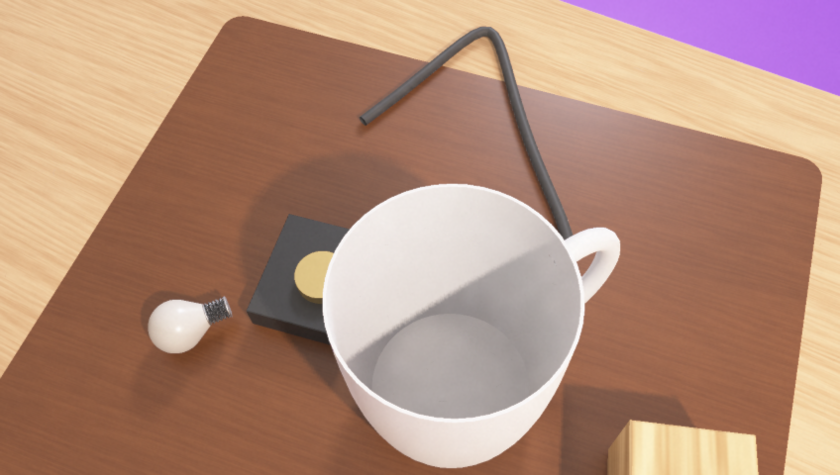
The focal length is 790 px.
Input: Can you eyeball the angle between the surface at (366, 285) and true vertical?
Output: 3°.
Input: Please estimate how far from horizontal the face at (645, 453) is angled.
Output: 0°.
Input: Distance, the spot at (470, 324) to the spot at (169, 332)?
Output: 0.151 m.
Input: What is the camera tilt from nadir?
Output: 29°.
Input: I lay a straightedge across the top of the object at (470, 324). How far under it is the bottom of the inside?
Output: 0.109 m.
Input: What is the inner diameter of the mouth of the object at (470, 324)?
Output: 0.096 m.
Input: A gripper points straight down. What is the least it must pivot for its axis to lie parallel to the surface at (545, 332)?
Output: 6°.
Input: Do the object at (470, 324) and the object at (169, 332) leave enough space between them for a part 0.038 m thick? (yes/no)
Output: Yes.
